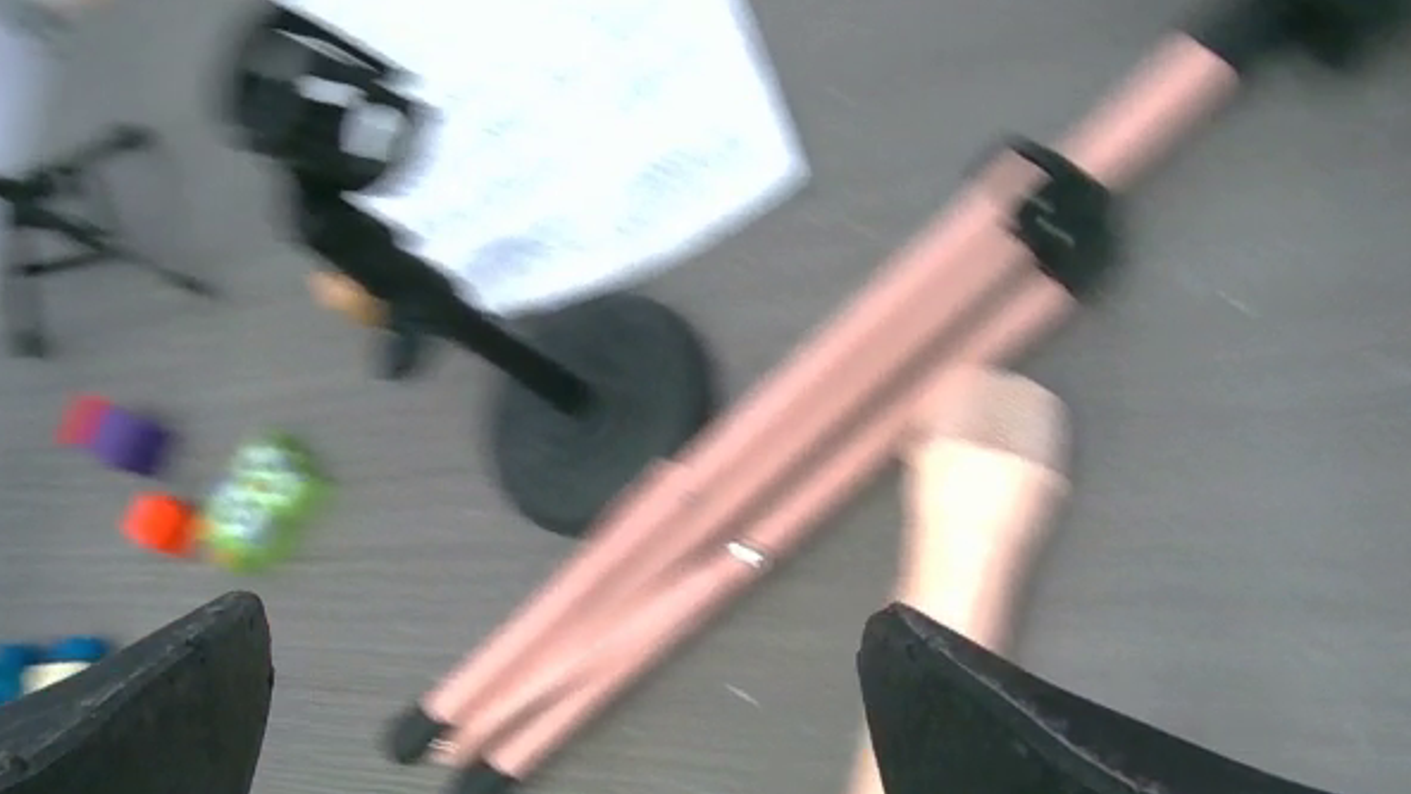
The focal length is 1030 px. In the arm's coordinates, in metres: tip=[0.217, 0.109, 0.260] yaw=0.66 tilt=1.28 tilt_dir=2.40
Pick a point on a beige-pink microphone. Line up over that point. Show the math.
Beige-pink microphone: pixel (985, 458)
Where the gripper would land: (938, 767)
Offset right in the picture ≈ 0.036 m
Offset up in the picture ≈ 0.089 m
Picture right, in the arm's axes = (cos(yaw), sin(yaw)) = (cos(0.66), sin(0.66)) = (0.790, 0.613)
Picture up, in the arm's axes = (-sin(yaw), cos(yaw)) = (-0.613, 0.790)
Move = offset right * picture right + offset up * picture up = 0.036 * (0.790, 0.613) + 0.089 * (-0.613, 0.790) = (-0.026, 0.092) m
Target = tip + move = (0.217, 0.109) + (-0.026, 0.092) = (0.191, 0.201) m
Length of the move = sqrt((-0.026)^2 + 0.092^2) = 0.096 m
Lined up before moving (within 0.02 m)? 0.096 >= 0.02, so no
